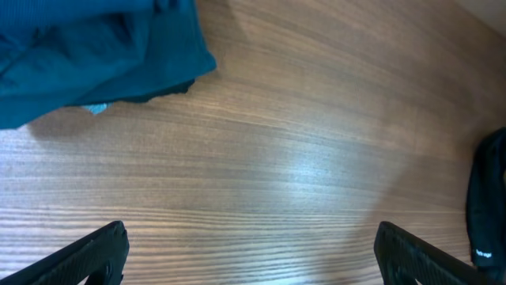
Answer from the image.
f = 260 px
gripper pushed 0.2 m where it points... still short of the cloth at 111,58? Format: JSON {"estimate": false}
